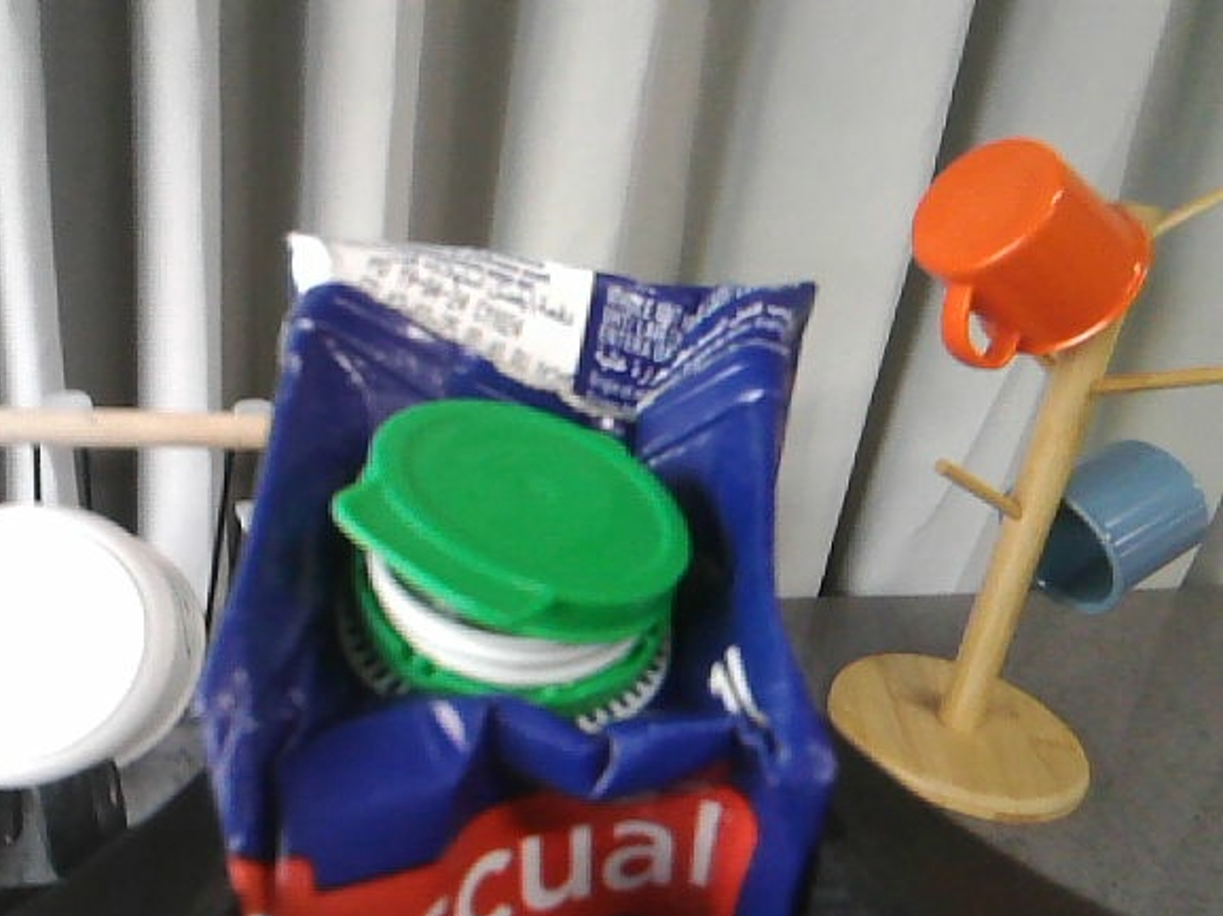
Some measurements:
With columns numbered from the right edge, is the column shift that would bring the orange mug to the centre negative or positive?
Positive.

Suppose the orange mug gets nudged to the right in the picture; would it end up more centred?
No.

